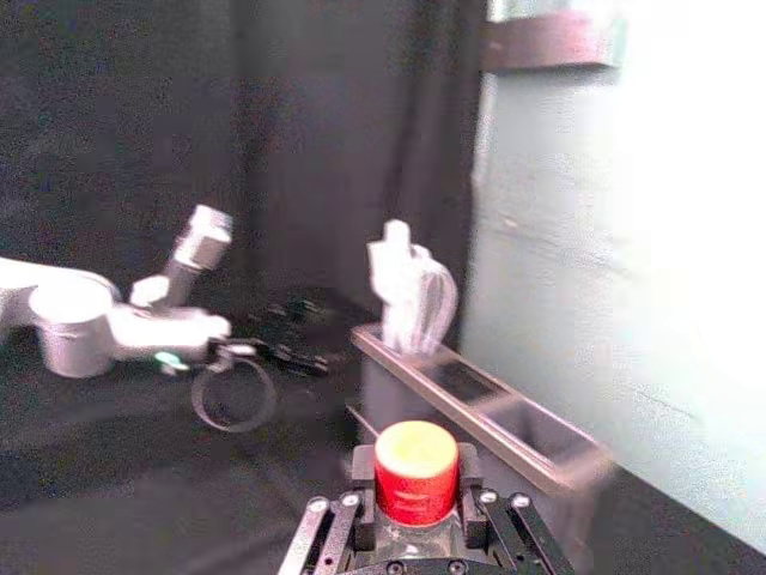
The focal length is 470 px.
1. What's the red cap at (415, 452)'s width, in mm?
It measures about 27 mm.
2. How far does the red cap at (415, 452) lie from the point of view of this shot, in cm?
Roughly 15.9 cm.
